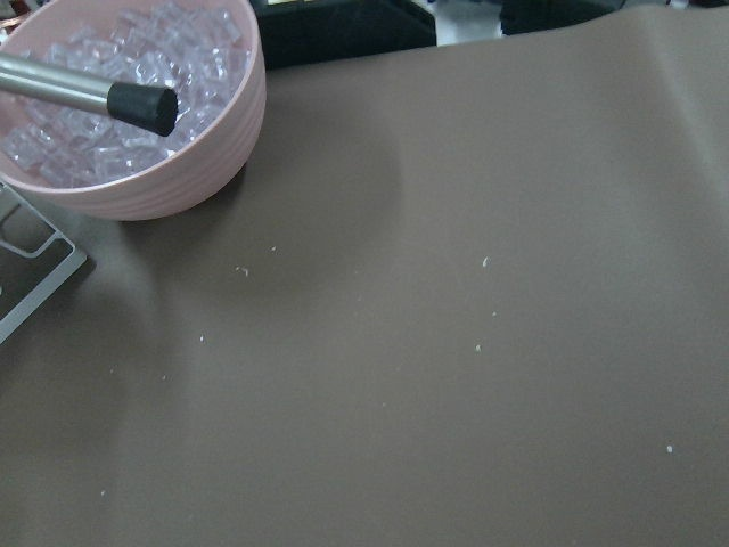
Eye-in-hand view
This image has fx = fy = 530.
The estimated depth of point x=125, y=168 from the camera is 375 mm.
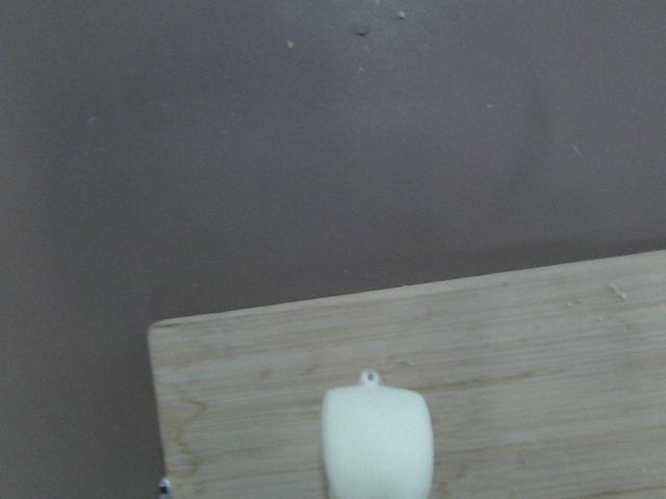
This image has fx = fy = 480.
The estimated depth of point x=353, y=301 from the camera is 189 mm.
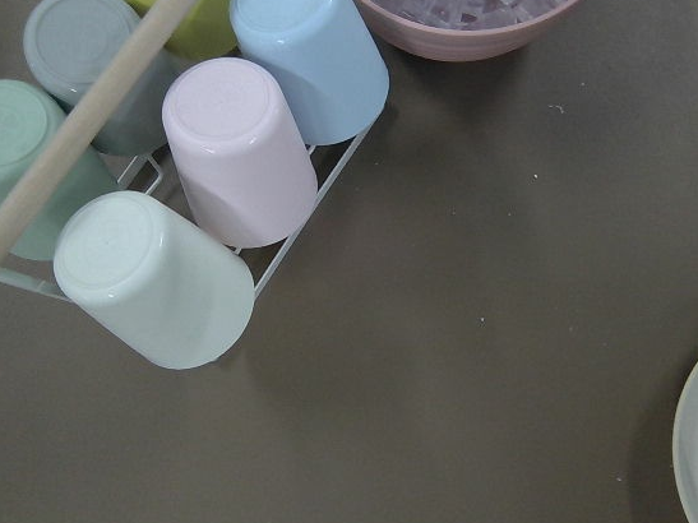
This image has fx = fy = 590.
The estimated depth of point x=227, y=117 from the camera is 275 mm.
